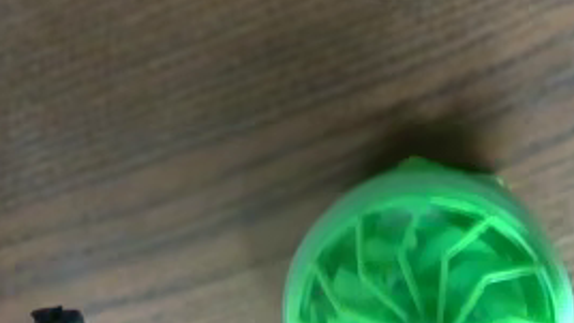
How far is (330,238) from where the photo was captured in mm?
125

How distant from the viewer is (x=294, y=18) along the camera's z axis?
0.469 feet

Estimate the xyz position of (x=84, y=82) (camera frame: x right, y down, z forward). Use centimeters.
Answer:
(-4.3, -1.8, 15.7)

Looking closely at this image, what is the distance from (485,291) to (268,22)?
2.72 inches

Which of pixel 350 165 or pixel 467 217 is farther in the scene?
pixel 350 165

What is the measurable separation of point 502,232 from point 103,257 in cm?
9.1

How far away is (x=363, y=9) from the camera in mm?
139

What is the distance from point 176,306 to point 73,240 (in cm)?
2.7

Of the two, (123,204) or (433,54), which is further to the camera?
(123,204)

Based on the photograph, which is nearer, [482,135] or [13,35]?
[482,135]

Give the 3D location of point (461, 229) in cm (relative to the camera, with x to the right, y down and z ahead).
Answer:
(3.0, 1.2, 11.9)

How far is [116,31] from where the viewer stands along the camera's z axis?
0.502 ft

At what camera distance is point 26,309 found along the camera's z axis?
0.17m

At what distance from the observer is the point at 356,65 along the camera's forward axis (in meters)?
0.14

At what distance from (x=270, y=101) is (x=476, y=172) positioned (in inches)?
1.78

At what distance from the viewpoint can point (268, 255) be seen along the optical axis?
155 millimetres

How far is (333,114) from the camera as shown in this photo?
145mm

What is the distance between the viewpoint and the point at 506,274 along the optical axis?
115mm

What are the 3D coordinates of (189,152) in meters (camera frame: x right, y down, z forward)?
(-0.020, -0.002, 0.154)

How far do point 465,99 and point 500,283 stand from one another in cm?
3.9

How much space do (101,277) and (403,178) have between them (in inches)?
3.03
